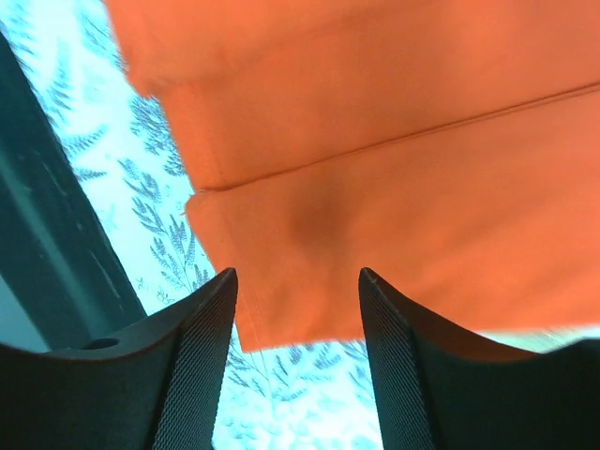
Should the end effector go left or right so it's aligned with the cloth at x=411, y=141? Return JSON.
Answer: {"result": "right"}
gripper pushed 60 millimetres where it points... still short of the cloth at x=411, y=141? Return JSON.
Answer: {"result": false}
